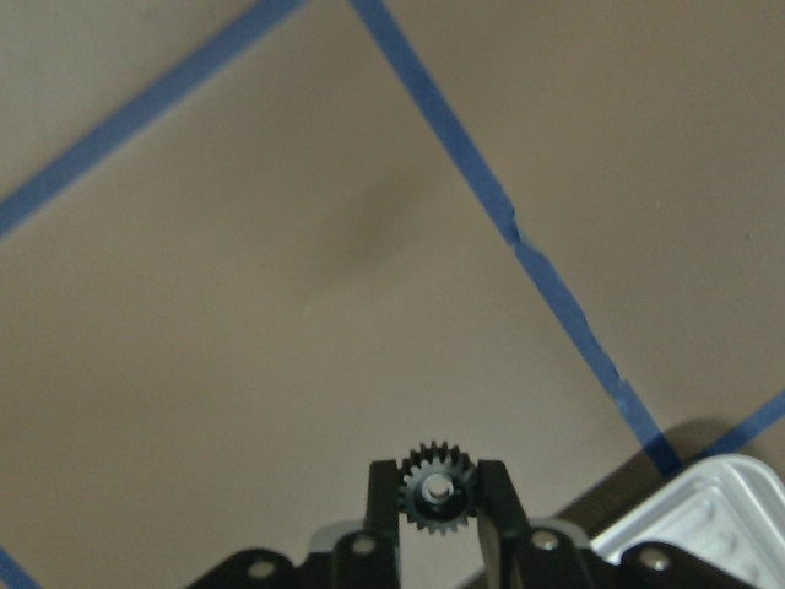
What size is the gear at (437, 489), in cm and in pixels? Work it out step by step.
Real size ≈ 1.9 cm
Endpoints: (437, 446), (437, 530)
Apparent size = 530 - 446 = 84 px
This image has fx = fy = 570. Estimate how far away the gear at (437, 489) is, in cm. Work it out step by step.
Depth = focal length * real size / apparent size = 570 * 1.9 / 84 = 12.9 cm
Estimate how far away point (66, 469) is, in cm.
22.5
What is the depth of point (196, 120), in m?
0.205
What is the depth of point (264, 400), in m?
0.226
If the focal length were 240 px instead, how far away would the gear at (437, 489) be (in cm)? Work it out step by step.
Depth = focal length * real size / apparent size = 240 * 1.9 / 84 = 5.4 cm
